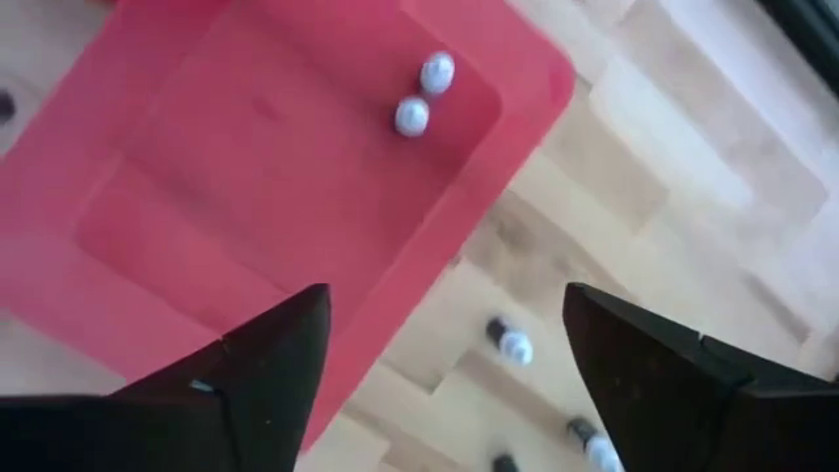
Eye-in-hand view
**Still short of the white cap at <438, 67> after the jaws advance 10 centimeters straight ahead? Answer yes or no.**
yes

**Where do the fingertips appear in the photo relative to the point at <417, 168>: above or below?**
below

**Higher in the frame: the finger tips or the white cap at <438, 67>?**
the white cap at <438, 67>

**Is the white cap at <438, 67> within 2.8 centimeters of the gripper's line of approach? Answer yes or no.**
no

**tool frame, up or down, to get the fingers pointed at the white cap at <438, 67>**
up

